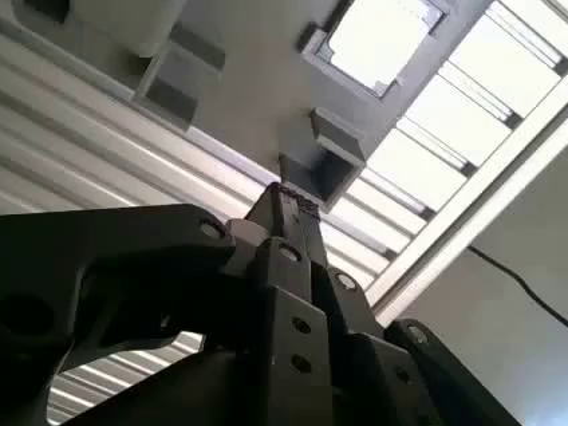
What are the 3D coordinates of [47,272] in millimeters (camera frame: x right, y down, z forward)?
(-35, 9, 76)

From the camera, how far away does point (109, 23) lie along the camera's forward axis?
15.9 centimetres

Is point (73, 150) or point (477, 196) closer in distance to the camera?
point (73, 150)

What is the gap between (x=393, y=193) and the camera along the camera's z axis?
0.358 m

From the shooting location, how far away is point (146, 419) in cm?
6.7

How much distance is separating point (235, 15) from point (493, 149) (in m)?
0.182

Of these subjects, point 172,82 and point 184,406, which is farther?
point 172,82

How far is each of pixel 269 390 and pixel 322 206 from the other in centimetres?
23.9

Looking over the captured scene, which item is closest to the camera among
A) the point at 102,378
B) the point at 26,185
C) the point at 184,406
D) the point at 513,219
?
the point at 184,406

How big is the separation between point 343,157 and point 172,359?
0.754 ft

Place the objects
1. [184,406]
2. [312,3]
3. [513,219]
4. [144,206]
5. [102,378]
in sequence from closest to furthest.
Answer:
[184,406] < [144,206] < [312,3] < [102,378] < [513,219]

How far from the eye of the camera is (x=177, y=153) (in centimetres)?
33.5

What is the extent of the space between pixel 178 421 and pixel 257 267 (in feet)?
0.142

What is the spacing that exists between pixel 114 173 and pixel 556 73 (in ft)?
0.913

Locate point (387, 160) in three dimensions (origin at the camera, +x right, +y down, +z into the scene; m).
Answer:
(0.066, -0.034, 0.344)

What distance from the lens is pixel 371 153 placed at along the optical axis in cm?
33.4

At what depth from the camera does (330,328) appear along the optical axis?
0.108 m

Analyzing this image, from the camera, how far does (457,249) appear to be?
0.378 metres

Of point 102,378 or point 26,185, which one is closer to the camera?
point 26,185

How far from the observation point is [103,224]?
0.092 m

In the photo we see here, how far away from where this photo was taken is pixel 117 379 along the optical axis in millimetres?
431

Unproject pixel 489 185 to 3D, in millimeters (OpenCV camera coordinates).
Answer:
(138, -18, 361)

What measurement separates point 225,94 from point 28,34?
115mm
